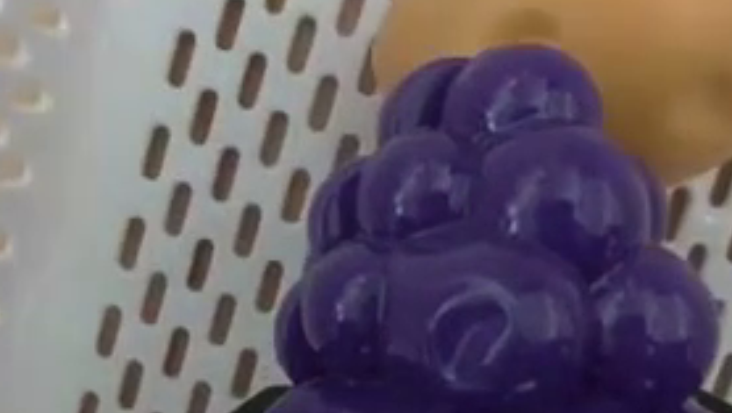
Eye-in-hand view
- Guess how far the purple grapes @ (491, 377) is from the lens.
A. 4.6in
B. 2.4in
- B.
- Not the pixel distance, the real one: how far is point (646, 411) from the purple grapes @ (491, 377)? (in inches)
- 0.6in
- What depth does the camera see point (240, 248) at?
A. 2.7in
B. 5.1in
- B.
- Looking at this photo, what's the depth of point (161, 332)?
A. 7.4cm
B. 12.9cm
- B.
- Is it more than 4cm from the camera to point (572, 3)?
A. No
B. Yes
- B.
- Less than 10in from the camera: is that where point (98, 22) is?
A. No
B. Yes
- B.
